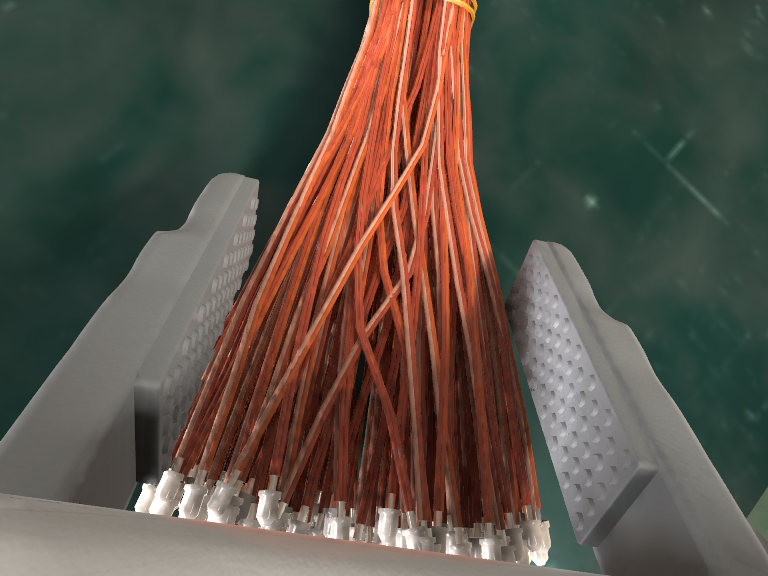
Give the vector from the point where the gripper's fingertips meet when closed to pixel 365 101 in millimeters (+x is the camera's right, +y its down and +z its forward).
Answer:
(-7, -39, 10)

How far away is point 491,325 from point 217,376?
0.067 m

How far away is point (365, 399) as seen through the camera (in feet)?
0.401

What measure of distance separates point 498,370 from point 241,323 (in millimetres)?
62

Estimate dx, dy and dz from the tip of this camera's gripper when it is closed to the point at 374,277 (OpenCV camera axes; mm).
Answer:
(-4, 11, -11)

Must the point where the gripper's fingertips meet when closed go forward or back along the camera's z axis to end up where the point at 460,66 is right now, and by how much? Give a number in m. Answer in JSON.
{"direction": "forward", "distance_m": 0.021}

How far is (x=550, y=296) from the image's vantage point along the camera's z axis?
12.2 cm

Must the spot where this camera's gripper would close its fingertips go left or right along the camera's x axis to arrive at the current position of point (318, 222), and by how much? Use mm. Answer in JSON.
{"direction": "left", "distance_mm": 18}

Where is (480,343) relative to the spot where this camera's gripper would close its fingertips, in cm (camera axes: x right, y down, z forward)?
(2.1, 2.7, -1.6)

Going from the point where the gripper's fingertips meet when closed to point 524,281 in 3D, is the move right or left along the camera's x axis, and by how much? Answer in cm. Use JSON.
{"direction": "right", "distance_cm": 3.4}

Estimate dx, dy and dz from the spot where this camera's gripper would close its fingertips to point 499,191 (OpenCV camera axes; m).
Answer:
(0.043, -0.024, 0.068)

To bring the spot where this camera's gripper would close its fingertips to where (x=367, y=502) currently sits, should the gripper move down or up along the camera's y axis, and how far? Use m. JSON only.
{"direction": "down", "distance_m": 0.059}

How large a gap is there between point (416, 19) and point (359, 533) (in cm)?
14.6

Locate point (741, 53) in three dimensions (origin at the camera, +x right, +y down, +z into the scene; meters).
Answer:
(0.160, -0.105, 0.245)

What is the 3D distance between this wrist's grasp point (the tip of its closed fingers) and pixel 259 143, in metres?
0.083

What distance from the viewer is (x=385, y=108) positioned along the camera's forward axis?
0.513ft

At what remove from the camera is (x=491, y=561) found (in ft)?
0.167

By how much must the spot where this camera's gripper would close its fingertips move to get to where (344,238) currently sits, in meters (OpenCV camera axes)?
(-0.012, 0.001, -0.007)

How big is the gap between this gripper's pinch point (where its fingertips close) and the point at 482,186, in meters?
0.080

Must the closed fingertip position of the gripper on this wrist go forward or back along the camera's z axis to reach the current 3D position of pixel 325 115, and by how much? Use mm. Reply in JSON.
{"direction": "forward", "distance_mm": 62}
